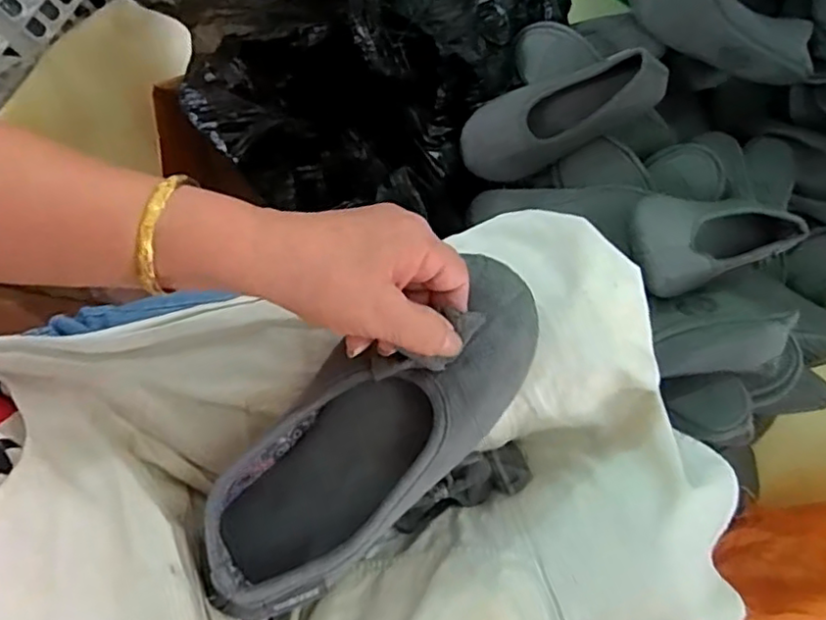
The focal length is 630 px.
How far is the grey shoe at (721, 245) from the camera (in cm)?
60.9
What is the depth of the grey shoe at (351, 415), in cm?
34.4
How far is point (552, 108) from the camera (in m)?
0.680
